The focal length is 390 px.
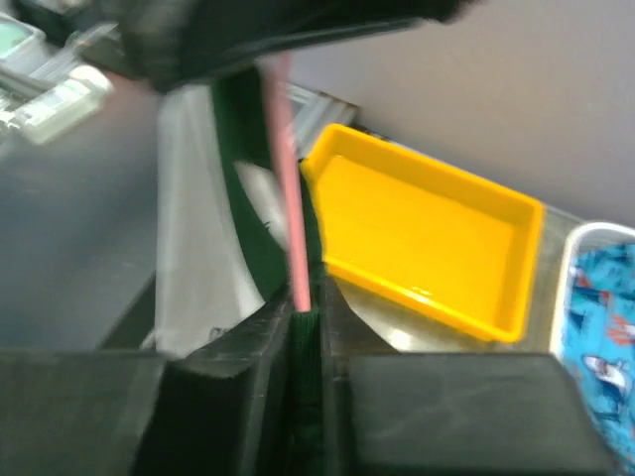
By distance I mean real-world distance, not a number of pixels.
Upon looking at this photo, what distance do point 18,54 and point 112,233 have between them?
1.677 feet

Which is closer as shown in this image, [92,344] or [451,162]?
[92,344]

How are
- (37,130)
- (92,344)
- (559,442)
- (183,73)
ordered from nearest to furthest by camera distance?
(559,442), (183,73), (92,344), (37,130)

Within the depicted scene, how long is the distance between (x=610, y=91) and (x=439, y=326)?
0.41 metres

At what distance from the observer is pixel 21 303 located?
52.7 cm

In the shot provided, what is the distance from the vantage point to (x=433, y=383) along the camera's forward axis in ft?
0.10

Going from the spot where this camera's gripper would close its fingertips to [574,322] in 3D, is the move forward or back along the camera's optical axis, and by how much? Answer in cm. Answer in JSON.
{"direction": "forward", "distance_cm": 36.0}

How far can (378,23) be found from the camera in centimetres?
9.8

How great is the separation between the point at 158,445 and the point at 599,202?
824 millimetres

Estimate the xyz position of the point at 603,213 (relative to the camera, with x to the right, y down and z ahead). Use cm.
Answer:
(50.3, -4.0, 69.6)

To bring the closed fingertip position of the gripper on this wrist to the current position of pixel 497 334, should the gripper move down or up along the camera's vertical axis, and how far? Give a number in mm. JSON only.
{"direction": "down", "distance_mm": 108}

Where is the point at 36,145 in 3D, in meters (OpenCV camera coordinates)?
(-0.496, -0.156, 0.662)

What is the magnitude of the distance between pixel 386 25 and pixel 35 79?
858mm

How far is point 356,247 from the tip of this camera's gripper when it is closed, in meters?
0.47

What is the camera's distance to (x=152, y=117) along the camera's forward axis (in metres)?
0.72

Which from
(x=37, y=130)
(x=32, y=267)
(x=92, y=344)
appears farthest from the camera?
(x=37, y=130)

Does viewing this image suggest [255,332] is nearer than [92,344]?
Yes

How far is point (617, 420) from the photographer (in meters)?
0.45

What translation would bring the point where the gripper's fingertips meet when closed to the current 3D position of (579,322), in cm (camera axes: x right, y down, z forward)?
(34.1, 9.6, 36.0)

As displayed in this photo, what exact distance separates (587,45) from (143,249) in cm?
67.8

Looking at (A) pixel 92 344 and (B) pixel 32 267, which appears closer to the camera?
(A) pixel 92 344

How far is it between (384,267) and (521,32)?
1.243 feet

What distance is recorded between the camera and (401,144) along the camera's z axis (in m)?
0.78

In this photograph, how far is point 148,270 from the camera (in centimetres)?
56.7

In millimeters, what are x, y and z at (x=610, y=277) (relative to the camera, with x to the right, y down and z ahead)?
(419, 60, 565)

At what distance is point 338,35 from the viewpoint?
92 millimetres

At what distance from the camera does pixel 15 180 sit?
24.53 inches
